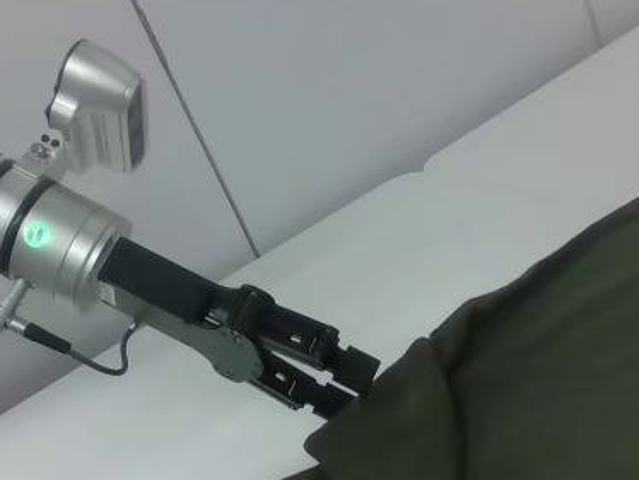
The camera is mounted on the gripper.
Is the point at [537, 52] at a shallower depth than the point at [322, 258]? no
Is the wall at [368, 35] at a shallower depth than the point at [556, 467]? no
Is the point at [19, 5] at a shallower depth than the point at [496, 94]? yes
